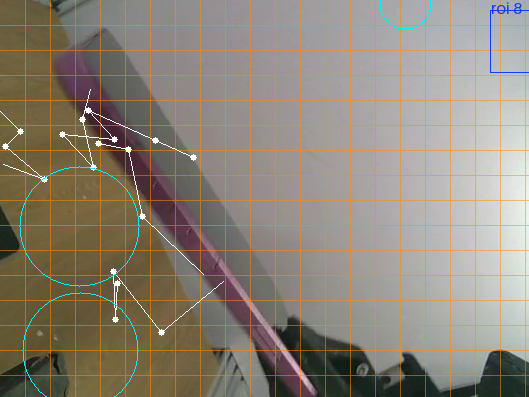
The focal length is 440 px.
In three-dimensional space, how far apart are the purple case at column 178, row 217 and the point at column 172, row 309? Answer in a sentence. Measured point to point, the purple case at column 178, row 217 and the point at column 172, row 309 are 677 millimetres apart.
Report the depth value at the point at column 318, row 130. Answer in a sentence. The point at column 318, row 130 appears at a camera distance of 790 millimetres.
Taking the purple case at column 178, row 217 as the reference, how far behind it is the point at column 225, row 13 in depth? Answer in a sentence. From the viewpoint, the point at column 225, row 13 is farther than the purple case at column 178, row 217 by approximately 654 millimetres.
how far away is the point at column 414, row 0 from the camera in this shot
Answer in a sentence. In camera coordinates, the point at column 414, row 0 has a depth of 729 millimetres.
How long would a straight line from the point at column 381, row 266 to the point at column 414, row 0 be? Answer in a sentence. The distance from the point at column 381, row 266 to the point at column 414, row 0 is 459 millimetres.
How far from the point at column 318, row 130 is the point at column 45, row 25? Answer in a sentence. The real-world distance between the point at column 45, row 25 and the point at column 318, row 130 is approximately 476 millimetres.
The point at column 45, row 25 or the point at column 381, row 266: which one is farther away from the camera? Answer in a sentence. In terms of distance to the camera, between the point at column 45, row 25 and the point at column 381, row 266 the larger belongs to the point at column 381, row 266.
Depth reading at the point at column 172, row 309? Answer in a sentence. From the lens, the point at column 172, row 309 is about 755 millimetres away.
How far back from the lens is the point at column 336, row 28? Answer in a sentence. The distance from the camera to the point at column 336, row 28 is 755 millimetres.
